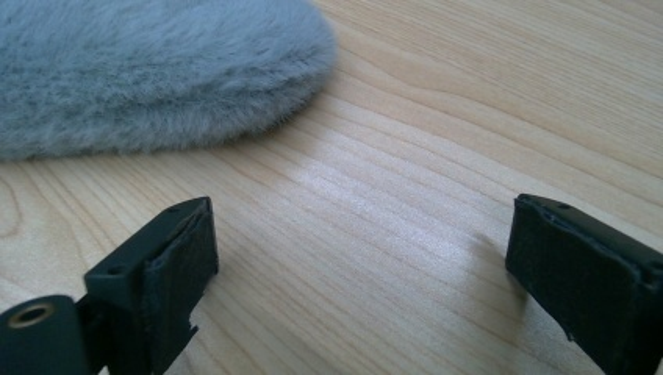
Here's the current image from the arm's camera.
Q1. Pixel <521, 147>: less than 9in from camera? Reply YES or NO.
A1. YES.

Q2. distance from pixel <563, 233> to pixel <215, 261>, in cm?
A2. About 8.5cm.

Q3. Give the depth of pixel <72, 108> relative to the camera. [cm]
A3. About 9.4cm.

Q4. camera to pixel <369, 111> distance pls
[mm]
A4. About 129mm.

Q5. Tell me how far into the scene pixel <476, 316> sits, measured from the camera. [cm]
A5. About 9.6cm.

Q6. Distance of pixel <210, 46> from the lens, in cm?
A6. About 9.3cm.

